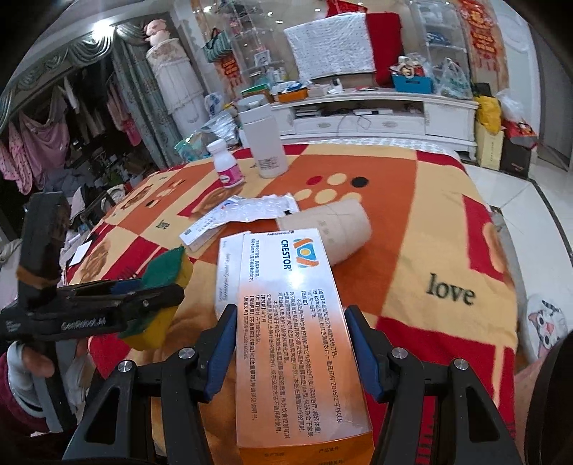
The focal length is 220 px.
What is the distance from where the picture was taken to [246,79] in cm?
171.1

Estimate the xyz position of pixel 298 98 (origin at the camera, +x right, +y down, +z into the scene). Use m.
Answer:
(0.081, -1.261, 1.462)

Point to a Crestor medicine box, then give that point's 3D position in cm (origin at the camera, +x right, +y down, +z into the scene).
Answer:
[287, 315], at (-0.1, 3.2, 11.2)

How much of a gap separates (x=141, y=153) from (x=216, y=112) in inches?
61.24

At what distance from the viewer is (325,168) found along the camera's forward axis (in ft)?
1.325

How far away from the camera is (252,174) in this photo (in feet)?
1.572

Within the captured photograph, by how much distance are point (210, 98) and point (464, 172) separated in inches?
99.33

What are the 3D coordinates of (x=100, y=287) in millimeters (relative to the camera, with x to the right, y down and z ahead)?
(-186, 32, 157)

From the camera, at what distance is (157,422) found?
0.150 meters

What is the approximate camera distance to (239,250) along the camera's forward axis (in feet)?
0.879

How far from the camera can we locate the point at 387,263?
0.722 feet

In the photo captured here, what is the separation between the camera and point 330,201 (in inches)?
12.57

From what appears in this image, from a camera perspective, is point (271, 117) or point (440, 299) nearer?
point (440, 299)

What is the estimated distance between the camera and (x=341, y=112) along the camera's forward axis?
1538mm

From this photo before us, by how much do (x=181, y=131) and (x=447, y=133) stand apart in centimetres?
266.5

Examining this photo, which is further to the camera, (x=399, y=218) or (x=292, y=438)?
(x=399, y=218)

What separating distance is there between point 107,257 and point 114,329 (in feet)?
1.624

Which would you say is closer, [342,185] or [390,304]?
[390,304]
